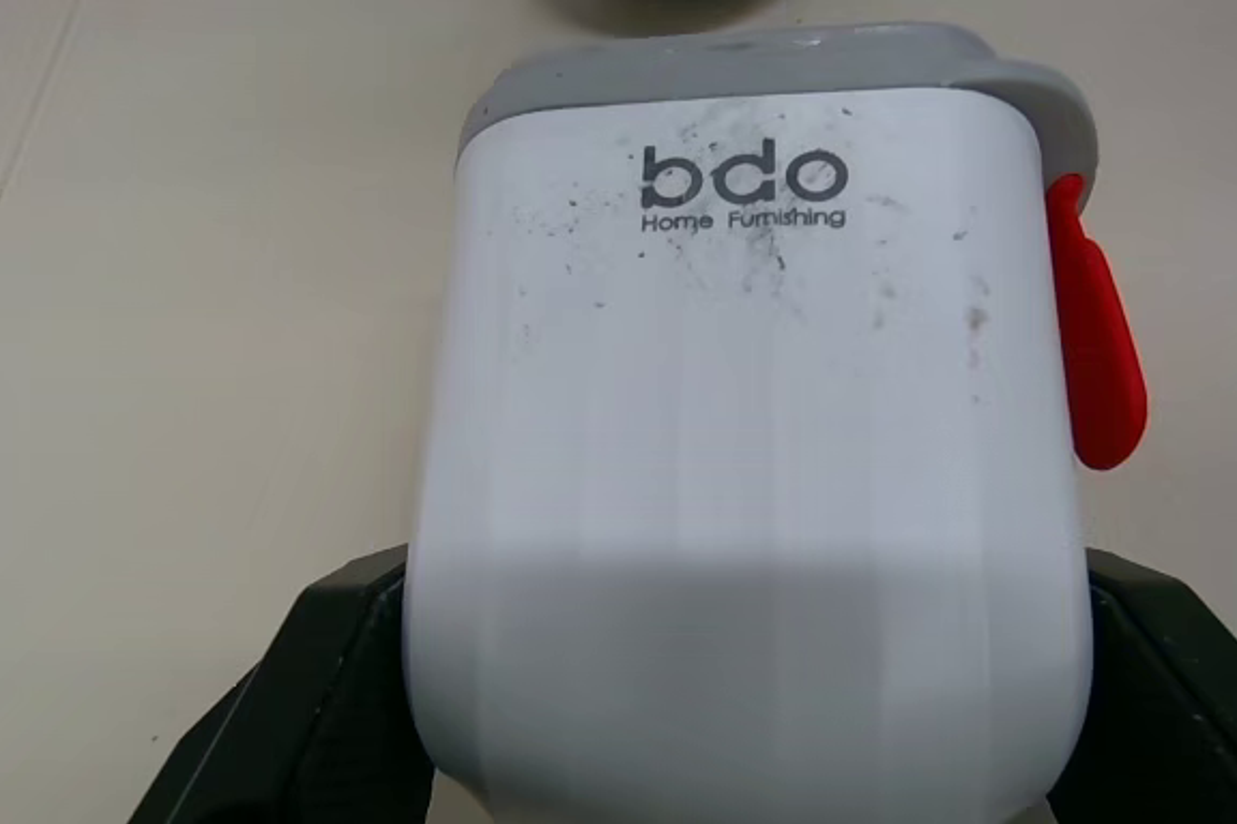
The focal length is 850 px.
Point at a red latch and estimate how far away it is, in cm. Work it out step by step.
Location: (1109, 406)
Edge pixels: (1081, 176), (1115, 466)
Span in the image = √((1115 - 1081)² + (466 - 176)²) = 292 px
True span ≈ 3.1 cm
Distance from the camera = focal length × true span / span in the image = 850 × 3.1 / 292 = 9.0 cm
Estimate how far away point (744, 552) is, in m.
0.067
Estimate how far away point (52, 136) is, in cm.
18.0
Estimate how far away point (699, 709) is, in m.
0.066
